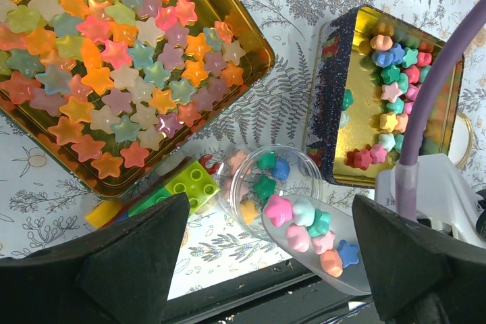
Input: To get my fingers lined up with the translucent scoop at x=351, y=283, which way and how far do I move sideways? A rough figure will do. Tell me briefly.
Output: It comes to 65 mm to the right.
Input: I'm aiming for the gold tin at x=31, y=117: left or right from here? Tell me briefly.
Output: Left for the gold tin at x=31, y=117.
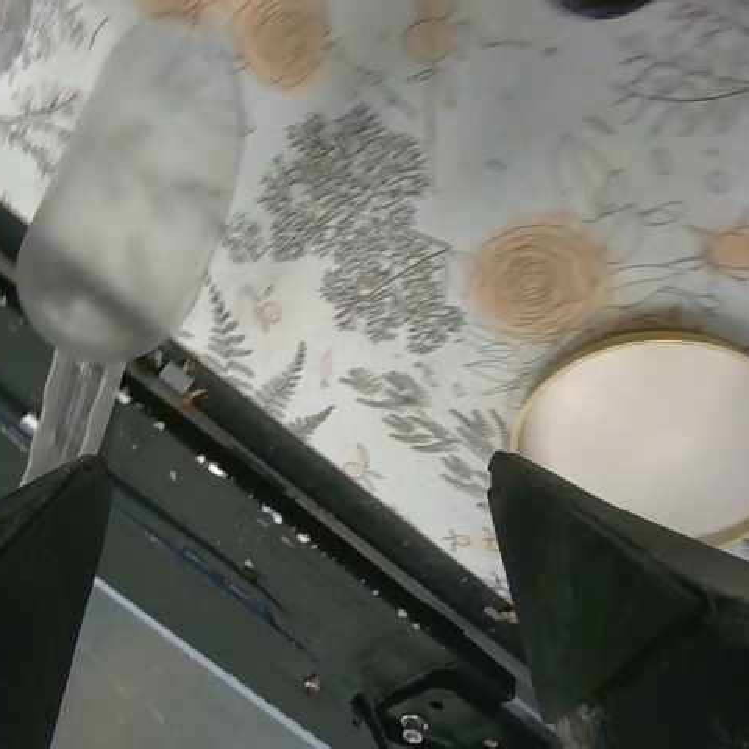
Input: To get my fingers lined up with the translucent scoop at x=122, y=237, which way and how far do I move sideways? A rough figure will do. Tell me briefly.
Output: It comes to 65 mm to the left.
